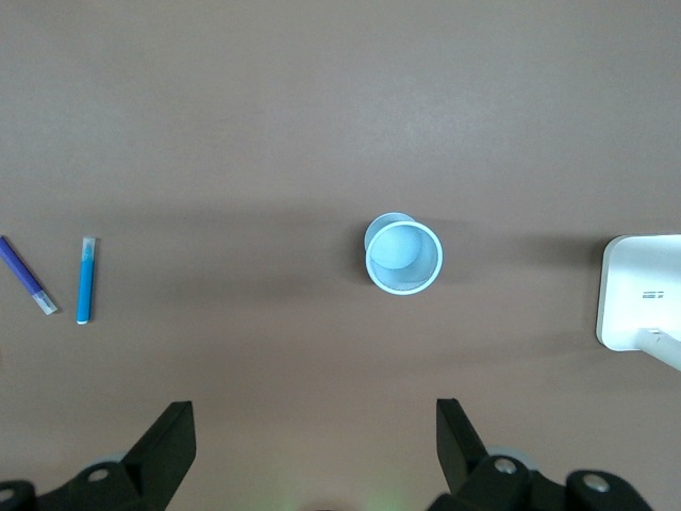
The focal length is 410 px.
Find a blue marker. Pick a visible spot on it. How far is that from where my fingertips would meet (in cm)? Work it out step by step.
Where the fingertips would meet: pixel (315, 407), depth: about 16.4 cm
Blue marker: pixel (88, 242), depth: about 58.2 cm
Ahead = object depth - fingertip depth = 58.2 - 16.4 = 41.8 cm
Right of the fingertips: about -35.1 cm
Down from the fingertips: about -8.1 cm
Straight-line distance = sqrt(ahead^2 + right^2 + down^2) = sqrt(41.8^2 + (-35.1)^2 + (-8.1)^2) = 55.2 cm
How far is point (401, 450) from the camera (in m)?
0.657
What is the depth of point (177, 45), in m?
0.525
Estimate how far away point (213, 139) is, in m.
0.552
